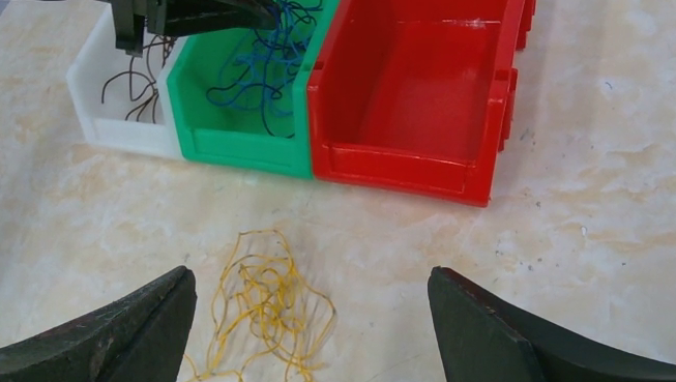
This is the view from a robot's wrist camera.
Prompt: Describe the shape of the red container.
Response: It is a rectangular, open-topped box.

Prompt: Tell me which of the spot at (312, 348) and the white bin at pixel (109, 127) sits nearer to the lens.
Response: The spot at (312, 348) is closest.

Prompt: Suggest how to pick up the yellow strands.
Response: Pinch the dense middle of the tangle and lift slowly so that the loose ends come up with it.

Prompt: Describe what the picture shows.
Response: White, green and red open bins stand side by side on a marbled beige surface, with tangled strands in the white and green ones, a loose yellow tangle in front, and black gripper parts at the edges of the view.

